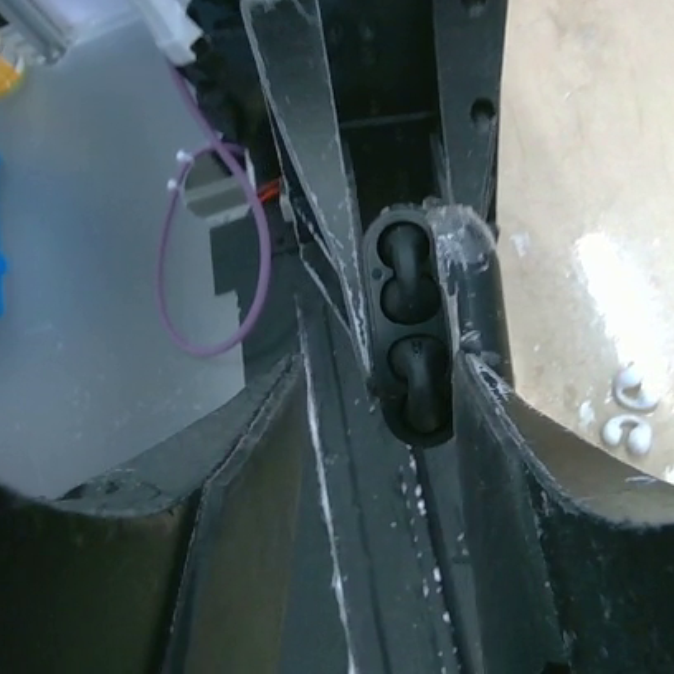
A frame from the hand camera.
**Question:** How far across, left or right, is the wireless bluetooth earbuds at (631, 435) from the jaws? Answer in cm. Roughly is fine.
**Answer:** Right 15 cm.

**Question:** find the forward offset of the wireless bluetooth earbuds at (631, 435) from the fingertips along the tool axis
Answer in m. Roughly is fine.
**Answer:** 0.10 m.

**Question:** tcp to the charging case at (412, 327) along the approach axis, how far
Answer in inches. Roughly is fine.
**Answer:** 1 in.

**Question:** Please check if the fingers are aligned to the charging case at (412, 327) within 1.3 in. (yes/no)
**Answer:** Yes.

